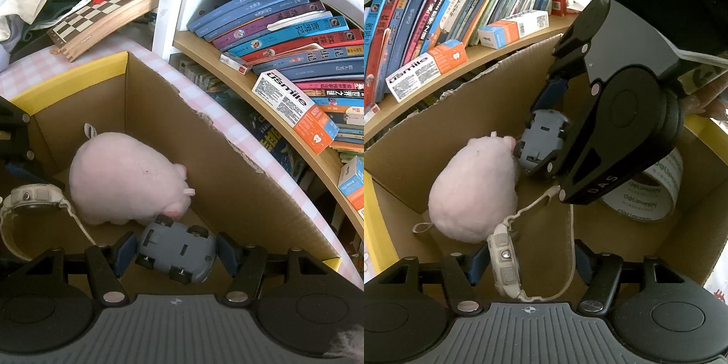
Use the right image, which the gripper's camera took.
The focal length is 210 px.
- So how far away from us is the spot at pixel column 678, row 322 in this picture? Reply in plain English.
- Close to 44mm.
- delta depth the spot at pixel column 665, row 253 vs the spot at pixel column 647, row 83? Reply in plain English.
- Around 88mm deeper.
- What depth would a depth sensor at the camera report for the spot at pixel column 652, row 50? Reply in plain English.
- About 67mm.
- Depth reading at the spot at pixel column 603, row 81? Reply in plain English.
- 99mm.
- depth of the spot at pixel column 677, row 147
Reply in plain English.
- Depth: 157mm.
